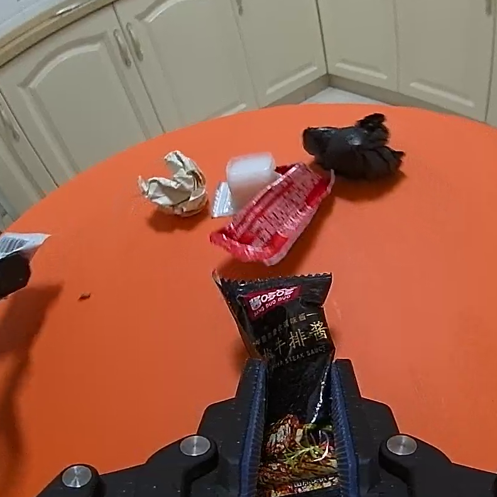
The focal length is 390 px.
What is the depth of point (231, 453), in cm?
7.9
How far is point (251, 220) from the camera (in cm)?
16.9
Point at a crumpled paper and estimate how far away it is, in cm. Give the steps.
Location: (176, 185)
Opposite edges: (155, 207), (200, 169)
Span in pixels = sqrt((200 - 155)**2 + (207 - 169)**2) = 59 px
Actual span ~ 3.2 cm
Distance from the camera = focal length * actual span / span in pixels = 390 * 3.2 / 59 = 21.2 cm
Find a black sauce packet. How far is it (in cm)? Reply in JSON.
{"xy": [286, 323], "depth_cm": 12.4}
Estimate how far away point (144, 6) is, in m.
0.95
